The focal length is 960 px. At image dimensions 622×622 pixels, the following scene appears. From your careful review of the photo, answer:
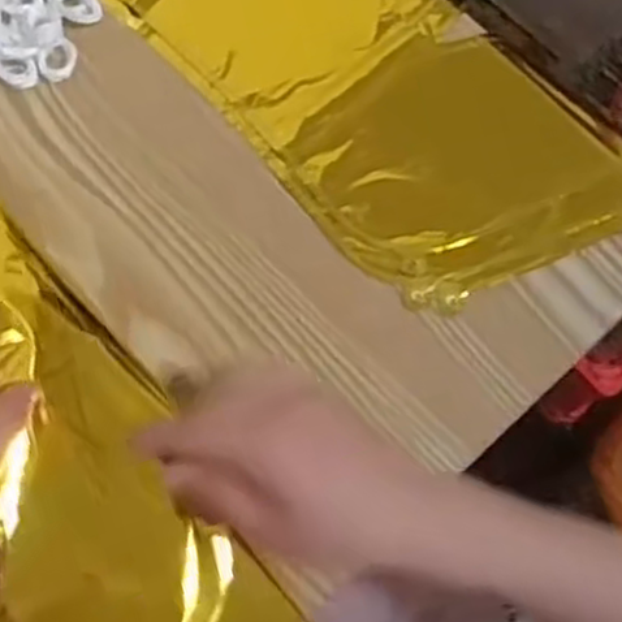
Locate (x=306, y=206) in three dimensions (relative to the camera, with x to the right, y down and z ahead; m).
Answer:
(-0.003, -0.060, 0.550)

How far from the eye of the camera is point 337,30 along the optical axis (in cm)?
58.7

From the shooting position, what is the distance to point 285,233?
544 mm

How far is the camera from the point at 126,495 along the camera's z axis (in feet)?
1.56

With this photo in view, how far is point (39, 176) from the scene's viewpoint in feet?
1.78

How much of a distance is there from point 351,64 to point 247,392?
244 millimetres

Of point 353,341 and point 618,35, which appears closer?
point 353,341

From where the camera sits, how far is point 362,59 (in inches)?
22.87

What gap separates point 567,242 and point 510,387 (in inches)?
3.68

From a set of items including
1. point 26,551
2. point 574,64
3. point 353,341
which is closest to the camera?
point 26,551

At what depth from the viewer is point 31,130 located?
551 millimetres

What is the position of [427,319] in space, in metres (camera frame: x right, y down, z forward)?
(0.064, 0.004, 0.532)

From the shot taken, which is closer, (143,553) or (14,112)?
(143,553)

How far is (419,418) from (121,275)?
17.9 centimetres

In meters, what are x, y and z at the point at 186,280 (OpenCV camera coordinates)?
(-0.069, -0.017, 0.534)

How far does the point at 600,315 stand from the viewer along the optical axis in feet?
1.77

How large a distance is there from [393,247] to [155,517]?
0.637 feet

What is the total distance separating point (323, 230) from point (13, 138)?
0.617 ft

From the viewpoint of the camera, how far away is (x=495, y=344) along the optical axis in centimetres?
53.1

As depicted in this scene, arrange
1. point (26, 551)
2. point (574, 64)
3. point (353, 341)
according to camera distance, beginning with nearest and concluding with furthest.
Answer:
point (26, 551), point (353, 341), point (574, 64)

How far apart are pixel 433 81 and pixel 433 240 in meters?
0.11

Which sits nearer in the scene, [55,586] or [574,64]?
[55,586]

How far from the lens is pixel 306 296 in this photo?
1.751 feet
